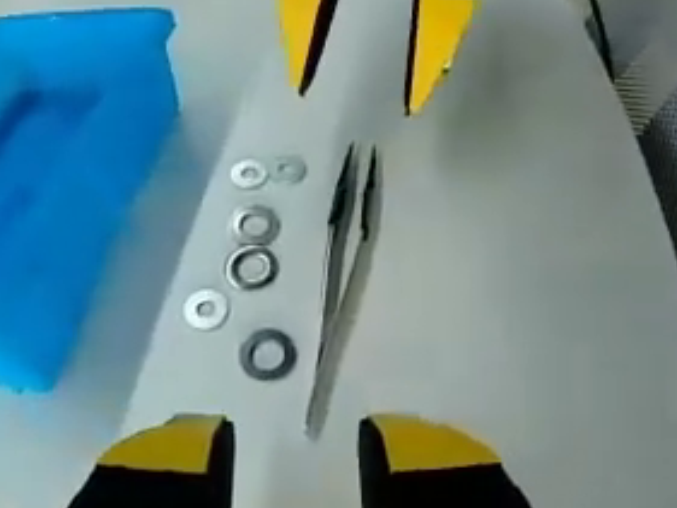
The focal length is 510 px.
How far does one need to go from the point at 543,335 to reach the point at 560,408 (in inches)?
1.08

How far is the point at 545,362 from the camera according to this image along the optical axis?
0.538 ft

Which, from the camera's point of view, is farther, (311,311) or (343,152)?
(343,152)

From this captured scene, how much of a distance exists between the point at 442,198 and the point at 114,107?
13.3 cm

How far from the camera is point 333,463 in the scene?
0.14 m

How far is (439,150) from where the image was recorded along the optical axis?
22.0 centimetres

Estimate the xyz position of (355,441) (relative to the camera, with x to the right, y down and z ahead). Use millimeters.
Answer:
(6, 58, 149)

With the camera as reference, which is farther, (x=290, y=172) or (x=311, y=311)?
(x=290, y=172)

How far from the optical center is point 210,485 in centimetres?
8.3

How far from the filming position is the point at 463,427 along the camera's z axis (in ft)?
0.50

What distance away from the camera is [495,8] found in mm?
298

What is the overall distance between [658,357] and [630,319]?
2.0cm

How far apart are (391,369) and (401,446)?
6.2 centimetres

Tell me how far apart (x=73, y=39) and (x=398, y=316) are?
0.20 metres

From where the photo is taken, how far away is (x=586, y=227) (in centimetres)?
19.7

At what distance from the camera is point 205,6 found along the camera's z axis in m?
0.30

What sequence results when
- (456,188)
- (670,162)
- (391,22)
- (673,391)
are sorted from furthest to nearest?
(391,22) > (670,162) > (456,188) > (673,391)

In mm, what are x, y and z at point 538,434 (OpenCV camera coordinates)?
(65, 60, 150)

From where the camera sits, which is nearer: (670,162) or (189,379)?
(189,379)

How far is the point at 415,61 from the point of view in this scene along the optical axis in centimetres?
17.2

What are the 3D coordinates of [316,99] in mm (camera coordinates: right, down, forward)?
(-10, -75, 239)

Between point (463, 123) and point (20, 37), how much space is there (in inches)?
9.05

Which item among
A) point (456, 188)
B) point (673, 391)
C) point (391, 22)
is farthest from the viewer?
point (391, 22)
